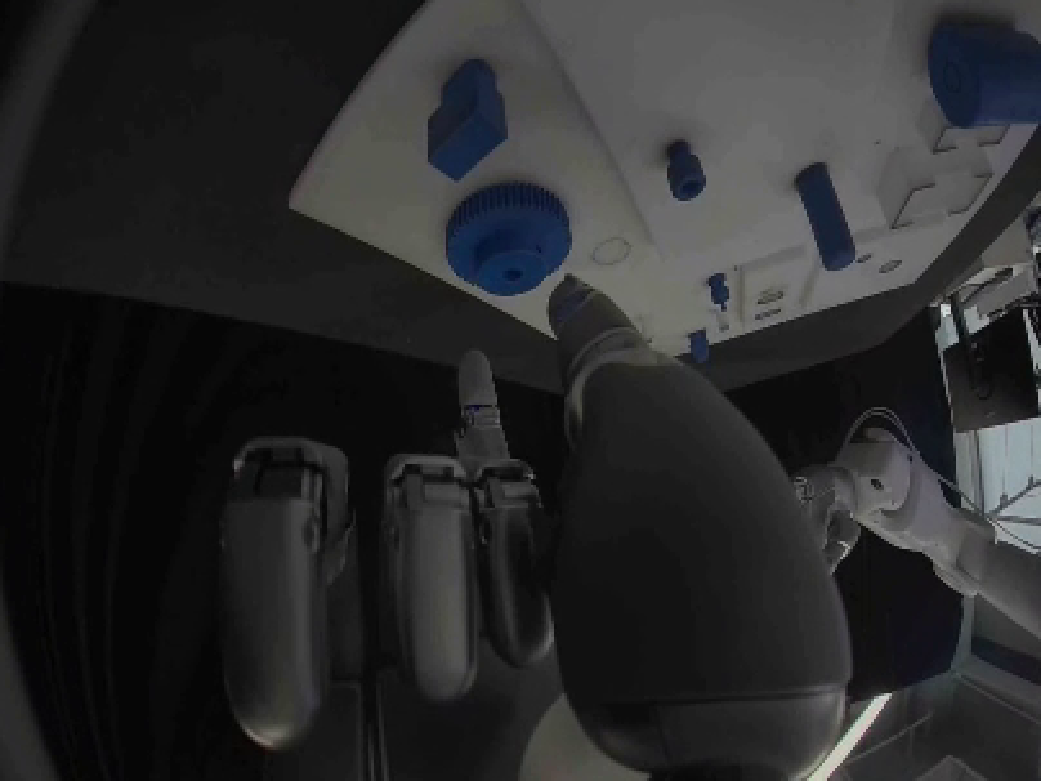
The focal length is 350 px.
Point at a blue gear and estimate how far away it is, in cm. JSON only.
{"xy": [508, 233], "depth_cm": 13.8}
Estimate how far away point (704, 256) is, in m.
0.20
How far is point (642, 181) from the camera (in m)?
0.12
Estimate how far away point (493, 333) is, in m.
0.28
